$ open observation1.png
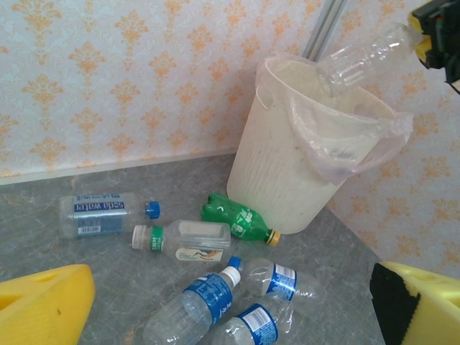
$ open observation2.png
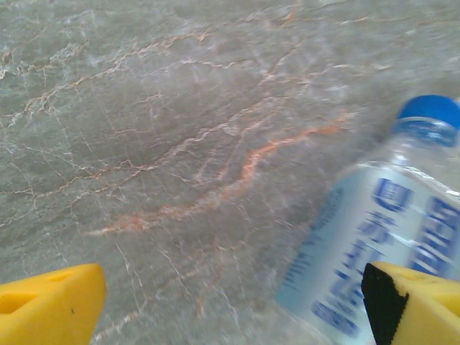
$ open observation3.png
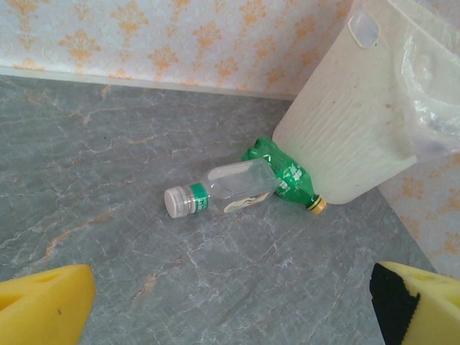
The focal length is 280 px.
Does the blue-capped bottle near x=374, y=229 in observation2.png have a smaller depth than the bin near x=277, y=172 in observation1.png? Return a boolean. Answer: true
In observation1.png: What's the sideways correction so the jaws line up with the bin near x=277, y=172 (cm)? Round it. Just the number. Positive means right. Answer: +9
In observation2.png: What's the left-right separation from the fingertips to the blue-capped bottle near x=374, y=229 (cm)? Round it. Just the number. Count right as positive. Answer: +6
